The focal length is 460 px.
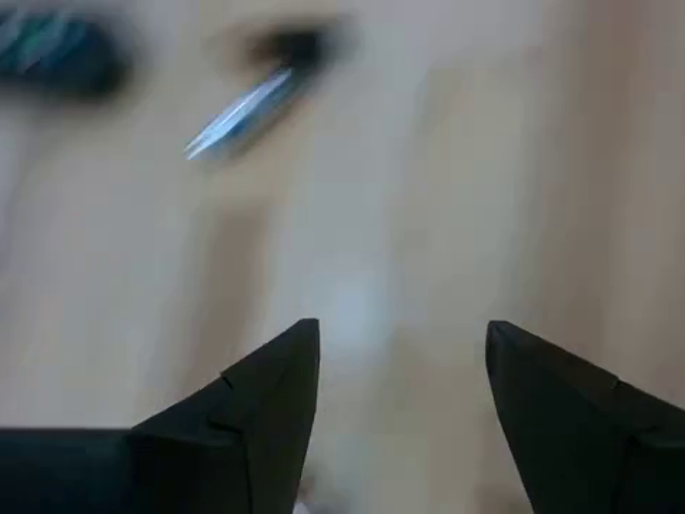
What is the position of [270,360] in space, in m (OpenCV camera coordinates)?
(-0.013, 0.018, 0.082)

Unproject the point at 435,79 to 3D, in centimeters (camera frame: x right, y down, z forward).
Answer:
(3.8, -7.2, 18.7)

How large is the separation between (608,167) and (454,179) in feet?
0.187

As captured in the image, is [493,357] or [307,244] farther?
[307,244]

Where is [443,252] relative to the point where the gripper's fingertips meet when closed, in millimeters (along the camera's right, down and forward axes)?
(23, -22, 67)

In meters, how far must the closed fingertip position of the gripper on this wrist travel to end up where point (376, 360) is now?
0.068

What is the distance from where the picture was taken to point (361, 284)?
0.590 feet

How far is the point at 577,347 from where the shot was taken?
0.161 metres

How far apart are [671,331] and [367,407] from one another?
0.366ft

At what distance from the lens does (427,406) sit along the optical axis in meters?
0.168

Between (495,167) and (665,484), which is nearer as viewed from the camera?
(665,484)

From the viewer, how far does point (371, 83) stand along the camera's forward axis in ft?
0.630

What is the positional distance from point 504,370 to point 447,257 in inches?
3.38

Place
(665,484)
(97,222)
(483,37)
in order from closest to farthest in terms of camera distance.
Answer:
(665,484)
(483,37)
(97,222)

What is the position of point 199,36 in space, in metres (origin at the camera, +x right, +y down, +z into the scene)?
(-0.065, -0.100, 0.212)

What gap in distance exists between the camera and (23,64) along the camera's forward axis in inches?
7.96

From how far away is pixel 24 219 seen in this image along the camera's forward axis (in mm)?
215

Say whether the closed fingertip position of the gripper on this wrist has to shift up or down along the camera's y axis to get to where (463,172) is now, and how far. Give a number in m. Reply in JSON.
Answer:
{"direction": "up", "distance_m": 0.053}

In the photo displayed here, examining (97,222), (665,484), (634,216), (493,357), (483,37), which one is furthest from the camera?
(97,222)

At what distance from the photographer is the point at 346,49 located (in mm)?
197

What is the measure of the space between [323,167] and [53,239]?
12.6cm

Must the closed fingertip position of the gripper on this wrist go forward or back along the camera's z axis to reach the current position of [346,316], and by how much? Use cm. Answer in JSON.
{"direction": "forward", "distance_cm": 7.0}

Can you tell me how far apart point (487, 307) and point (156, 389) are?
0.136 meters

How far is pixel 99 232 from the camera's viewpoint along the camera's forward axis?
20.6 centimetres

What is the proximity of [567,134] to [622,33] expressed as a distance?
47mm

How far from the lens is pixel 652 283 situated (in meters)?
0.159

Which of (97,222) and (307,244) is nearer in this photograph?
(307,244)
